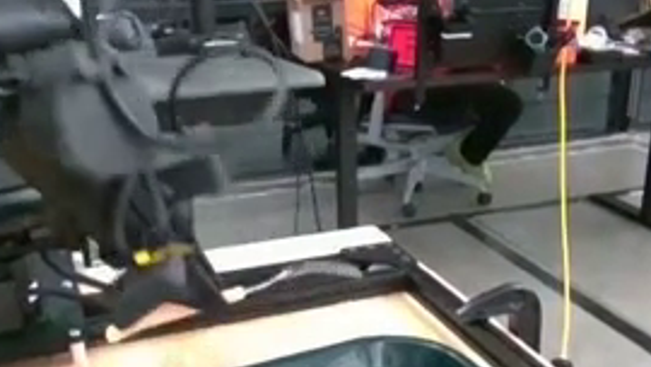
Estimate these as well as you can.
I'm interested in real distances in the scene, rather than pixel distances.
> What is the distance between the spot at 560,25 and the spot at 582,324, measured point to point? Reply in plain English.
About 0.94 meters apart.
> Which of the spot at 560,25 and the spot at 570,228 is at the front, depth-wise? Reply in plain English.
The spot at 560,25 sits closer.
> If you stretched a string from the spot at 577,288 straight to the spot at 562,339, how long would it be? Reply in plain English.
0.40 meters or so.
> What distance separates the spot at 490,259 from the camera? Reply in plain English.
Looks like 2.92 meters.
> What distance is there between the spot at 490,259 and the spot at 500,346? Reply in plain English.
Estimated: 2.36 meters.
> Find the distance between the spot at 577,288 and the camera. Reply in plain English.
About 2.66 meters from the camera.
